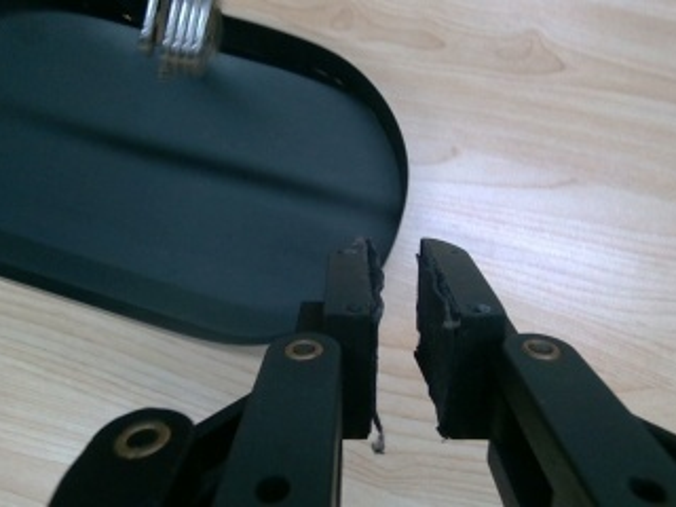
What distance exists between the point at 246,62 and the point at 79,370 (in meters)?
0.187

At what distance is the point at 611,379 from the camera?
0.745ft

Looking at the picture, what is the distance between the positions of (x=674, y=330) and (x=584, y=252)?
61 mm

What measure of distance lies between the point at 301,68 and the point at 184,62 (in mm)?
60

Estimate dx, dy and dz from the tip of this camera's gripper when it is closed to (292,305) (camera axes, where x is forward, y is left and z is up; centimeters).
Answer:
(12.9, 3.7, -2.1)

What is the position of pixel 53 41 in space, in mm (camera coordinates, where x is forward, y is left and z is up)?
(263, 159, 119)

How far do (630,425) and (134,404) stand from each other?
0.799ft

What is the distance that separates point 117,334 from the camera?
247mm

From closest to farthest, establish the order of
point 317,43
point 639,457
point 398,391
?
1. point 639,457
2. point 398,391
3. point 317,43

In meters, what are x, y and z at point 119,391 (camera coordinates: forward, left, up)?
(0.244, 0.114, -0.072)

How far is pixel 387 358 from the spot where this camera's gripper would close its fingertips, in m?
0.133

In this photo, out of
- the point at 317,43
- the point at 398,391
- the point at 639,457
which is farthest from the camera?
the point at 317,43

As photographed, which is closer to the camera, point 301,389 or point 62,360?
point 301,389

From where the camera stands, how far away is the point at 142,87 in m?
0.257

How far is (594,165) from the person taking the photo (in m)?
0.238

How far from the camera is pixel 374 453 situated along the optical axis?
9.12 inches

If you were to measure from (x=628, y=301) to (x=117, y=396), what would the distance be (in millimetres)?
270

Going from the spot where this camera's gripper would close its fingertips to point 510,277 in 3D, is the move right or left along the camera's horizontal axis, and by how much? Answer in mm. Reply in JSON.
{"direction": "right", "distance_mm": 76}

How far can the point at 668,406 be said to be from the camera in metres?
0.224

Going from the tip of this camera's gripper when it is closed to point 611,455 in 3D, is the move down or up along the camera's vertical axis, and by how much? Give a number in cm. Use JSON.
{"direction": "down", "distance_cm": 1.6}

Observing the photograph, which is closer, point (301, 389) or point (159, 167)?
point (301, 389)

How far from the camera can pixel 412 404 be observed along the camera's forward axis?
0.763 ft

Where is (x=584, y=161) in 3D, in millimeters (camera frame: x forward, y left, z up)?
(238, -132, 49)

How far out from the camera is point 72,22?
0.262m

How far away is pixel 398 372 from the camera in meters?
0.235

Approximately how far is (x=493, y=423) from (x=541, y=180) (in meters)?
0.196

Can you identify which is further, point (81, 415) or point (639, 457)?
point (81, 415)
